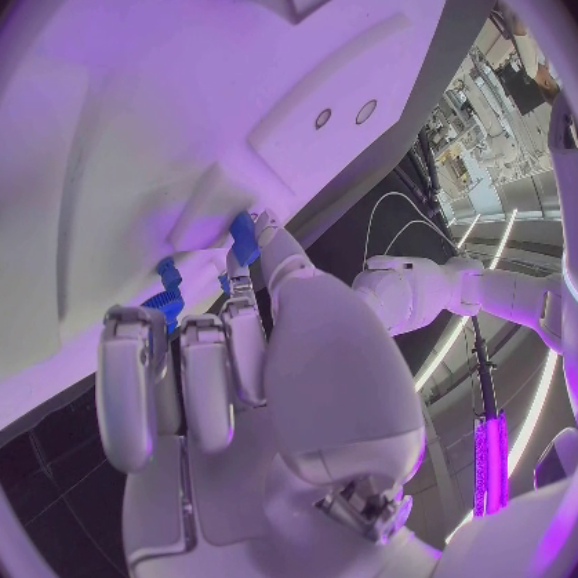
Point (155, 276) sits 116 mm from the camera.
Of the pair point (443, 280) and point (257, 180), the one farther out is point (443, 280).
In the real scene, point (257, 180) and point (184, 261) are separated by 77 mm, point to point.
